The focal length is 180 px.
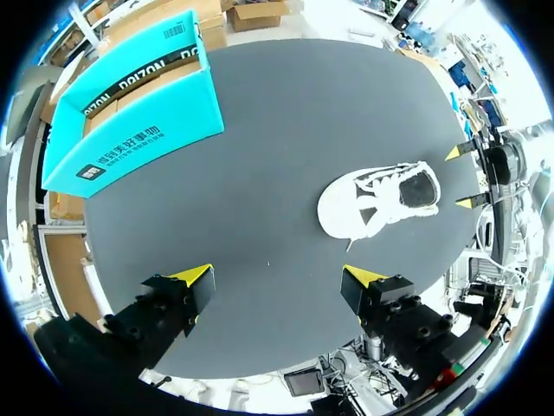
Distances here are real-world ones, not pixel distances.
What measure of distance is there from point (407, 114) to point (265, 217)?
42.2 centimetres

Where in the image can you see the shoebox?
[130,120]

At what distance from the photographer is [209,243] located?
262mm

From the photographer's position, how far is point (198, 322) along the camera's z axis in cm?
24.6

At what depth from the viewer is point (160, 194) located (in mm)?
259

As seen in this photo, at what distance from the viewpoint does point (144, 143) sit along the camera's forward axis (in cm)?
20.4

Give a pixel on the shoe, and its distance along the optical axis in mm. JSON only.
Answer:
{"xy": [381, 199], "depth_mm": 223}

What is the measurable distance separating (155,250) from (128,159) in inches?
6.26

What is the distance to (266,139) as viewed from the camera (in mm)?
286

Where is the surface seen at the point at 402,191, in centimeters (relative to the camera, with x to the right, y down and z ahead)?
(17.3, -1.8, 21.5)

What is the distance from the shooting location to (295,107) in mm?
298

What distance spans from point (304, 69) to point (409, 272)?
1.589 feet

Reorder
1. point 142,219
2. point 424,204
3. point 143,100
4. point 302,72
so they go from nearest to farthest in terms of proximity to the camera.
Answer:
point 143,100, point 424,204, point 142,219, point 302,72

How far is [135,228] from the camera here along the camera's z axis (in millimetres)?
248

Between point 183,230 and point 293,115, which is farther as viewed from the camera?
point 293,115

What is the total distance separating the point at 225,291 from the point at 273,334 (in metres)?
0.114

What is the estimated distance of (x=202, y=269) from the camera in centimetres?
9.7

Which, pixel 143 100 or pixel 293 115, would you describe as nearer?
pixel 143 100

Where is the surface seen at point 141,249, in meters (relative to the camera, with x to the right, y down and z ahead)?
(-0.240, 0.079, 0.247)
